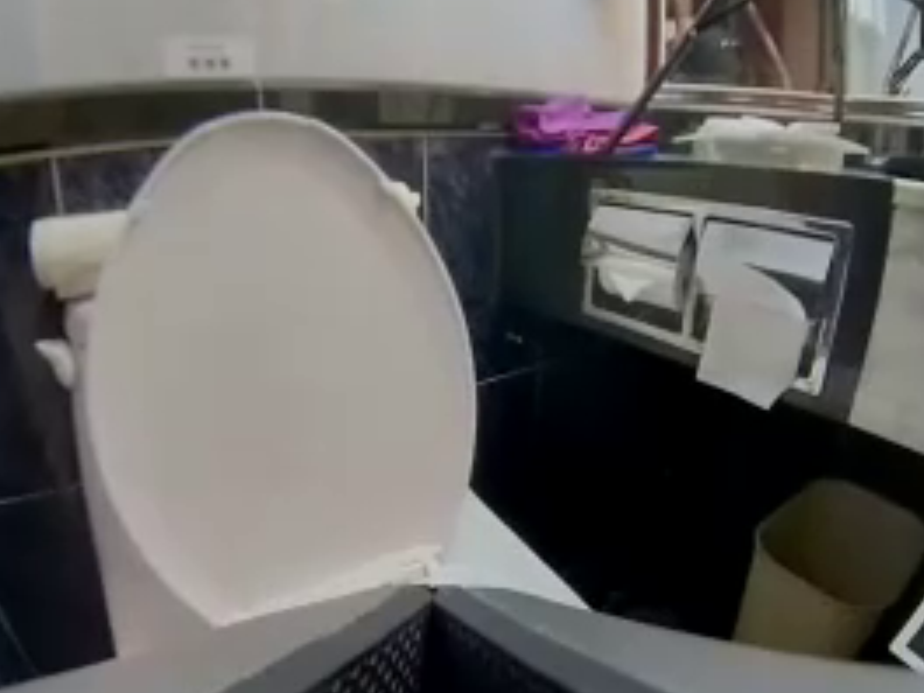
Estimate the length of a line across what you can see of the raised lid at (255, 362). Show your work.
Actual size ≈ 34.2 cm
Edge pixels: (90, 406), (459, 309)
Size in the image = √((459 - 90)² + (406 - 309)²) = 382 px
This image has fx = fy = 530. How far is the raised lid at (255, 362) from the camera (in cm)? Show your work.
Distance from the camera = focal length × actual size / size in the image = 530 × 34.2 / 382 = 47.5 cm
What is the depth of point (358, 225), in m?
0.483
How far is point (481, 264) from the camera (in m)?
0.817
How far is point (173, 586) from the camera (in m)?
0.398
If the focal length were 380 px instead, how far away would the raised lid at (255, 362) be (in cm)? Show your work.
Distance from the camera = focal length × actual size / size in the image = 380 × 34.2 / 382 = 34.0 cm
